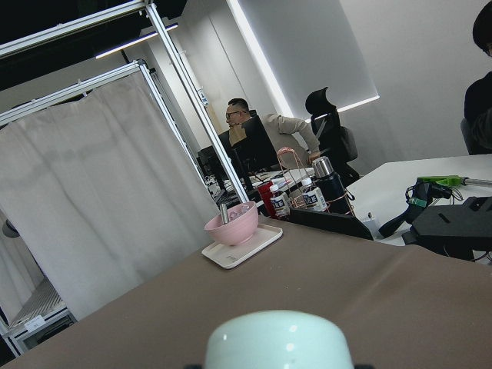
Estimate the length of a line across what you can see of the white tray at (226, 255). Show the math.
Actual size ≈ 25.6 cm
Edges: (211, 260), (281, 230)
Apparent size = √((281 − 211)² + (260 − 230)²) = 76 px
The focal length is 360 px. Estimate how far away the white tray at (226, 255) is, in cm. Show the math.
Depth = focal length × actual size ÷ apparent size = 360 × 25.6 ÷ 76 = 121.3 cm
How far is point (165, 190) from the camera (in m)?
1.91
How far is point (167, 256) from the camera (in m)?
1.91
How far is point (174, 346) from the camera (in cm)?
77.0
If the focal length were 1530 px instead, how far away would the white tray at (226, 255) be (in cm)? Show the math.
Depth = focal length × actual size ÷ apparent size = 1530 × 25.6 ÷ 76 = 515.4 cm
